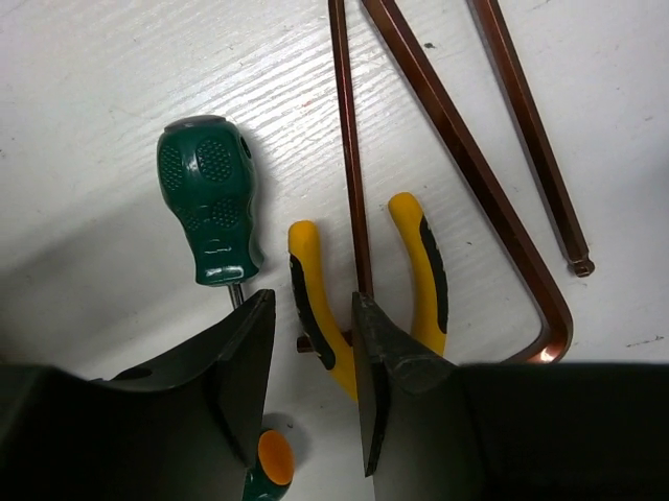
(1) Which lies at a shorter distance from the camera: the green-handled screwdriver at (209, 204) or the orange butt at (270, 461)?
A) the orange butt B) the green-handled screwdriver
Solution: B
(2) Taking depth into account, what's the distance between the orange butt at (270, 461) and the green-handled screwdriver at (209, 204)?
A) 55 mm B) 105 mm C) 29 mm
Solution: B
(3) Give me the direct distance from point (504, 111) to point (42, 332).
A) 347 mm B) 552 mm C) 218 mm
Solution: C
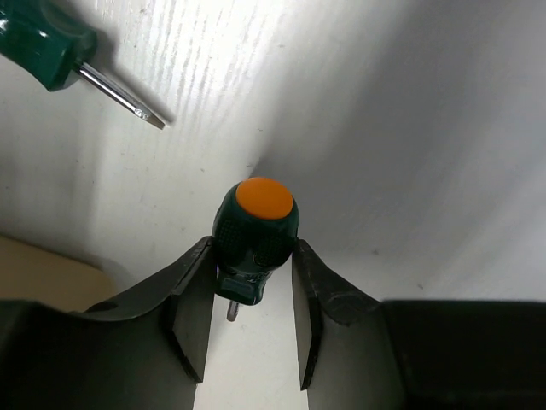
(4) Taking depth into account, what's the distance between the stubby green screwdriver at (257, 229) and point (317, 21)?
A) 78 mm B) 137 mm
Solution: A
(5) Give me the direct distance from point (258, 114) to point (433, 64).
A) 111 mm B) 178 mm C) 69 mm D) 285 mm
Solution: C
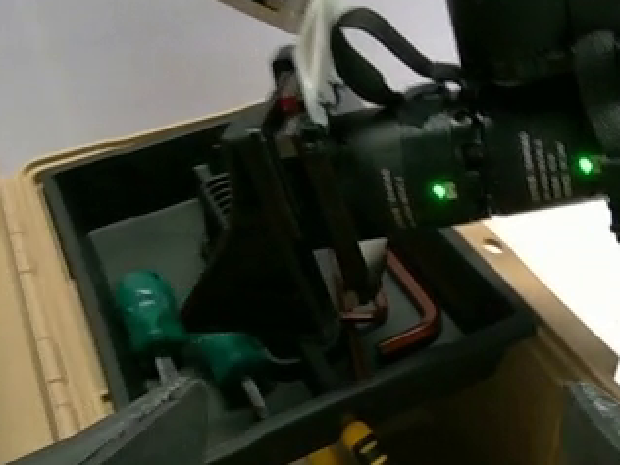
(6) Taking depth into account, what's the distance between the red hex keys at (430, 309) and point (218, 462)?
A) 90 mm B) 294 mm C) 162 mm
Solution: C
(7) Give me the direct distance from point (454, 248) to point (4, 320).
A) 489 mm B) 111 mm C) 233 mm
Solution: C
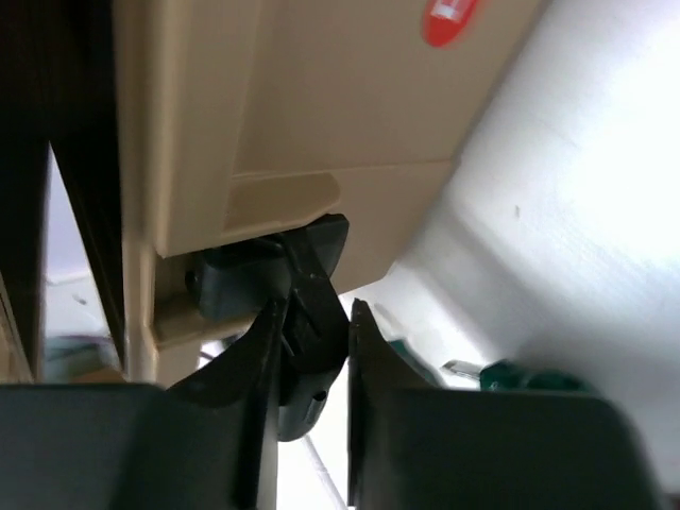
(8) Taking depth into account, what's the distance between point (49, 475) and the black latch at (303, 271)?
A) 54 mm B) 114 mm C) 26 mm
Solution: B
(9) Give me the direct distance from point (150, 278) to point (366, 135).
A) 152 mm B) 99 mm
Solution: B
